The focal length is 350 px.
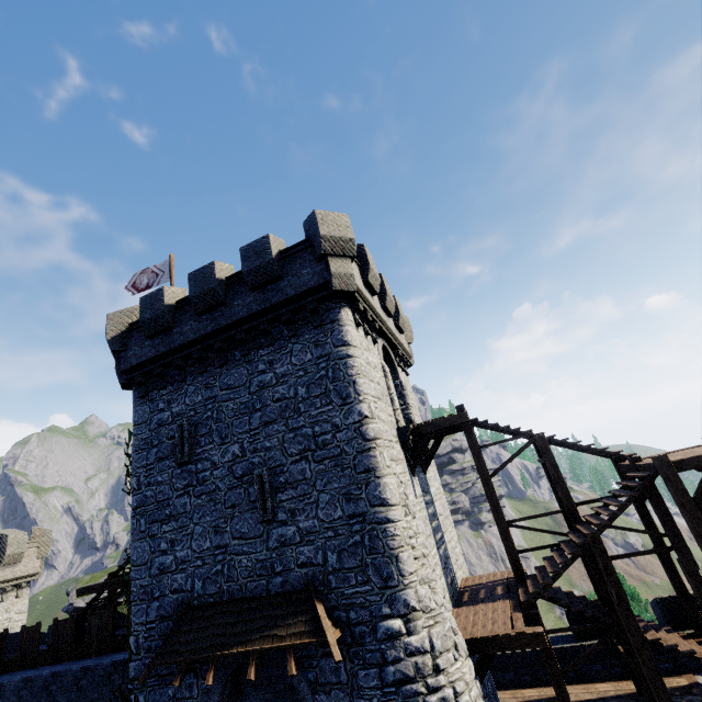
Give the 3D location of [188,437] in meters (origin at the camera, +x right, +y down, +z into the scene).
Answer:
(-5.88, 3.11, 12.66)

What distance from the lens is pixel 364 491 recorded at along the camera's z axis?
996 centimetres

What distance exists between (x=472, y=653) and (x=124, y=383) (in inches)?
591

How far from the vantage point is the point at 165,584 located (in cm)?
1145

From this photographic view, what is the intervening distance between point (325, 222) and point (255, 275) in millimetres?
3169

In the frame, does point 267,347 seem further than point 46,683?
No

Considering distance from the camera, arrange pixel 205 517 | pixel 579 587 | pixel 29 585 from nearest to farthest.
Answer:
pixel 205 517
pixel 29 585
pixel 579 587

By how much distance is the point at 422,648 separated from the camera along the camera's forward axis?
8375mm

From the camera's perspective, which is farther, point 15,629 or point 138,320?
point 15,629

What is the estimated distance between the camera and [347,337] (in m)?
11.7

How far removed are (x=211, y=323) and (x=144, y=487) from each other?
21.4 ft

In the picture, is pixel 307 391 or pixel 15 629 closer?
pixel 307 391

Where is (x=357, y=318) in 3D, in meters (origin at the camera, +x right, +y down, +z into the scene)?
(0.22, -1.16, 12.59)

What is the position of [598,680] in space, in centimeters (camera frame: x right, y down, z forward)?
(856, 1140, 1214)

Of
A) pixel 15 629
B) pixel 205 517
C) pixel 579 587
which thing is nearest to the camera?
pixel 205 517

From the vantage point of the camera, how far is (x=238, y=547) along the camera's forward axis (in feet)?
35.7

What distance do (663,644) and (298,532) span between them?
36.0ft

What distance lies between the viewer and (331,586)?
955cm

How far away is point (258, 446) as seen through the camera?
11.6m

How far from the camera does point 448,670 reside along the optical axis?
8.29 m

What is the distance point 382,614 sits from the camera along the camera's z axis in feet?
29.1

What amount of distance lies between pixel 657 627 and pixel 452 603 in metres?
6.27

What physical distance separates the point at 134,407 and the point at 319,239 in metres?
10.2
